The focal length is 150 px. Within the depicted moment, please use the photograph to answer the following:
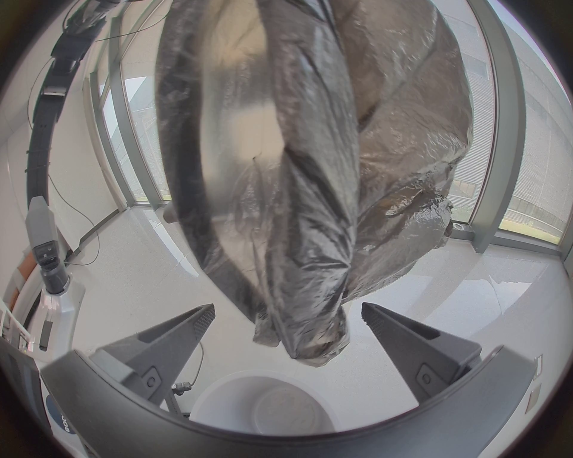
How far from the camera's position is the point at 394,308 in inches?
16.19

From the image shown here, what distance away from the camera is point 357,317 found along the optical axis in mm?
428

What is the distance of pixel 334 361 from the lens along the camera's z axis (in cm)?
33.6
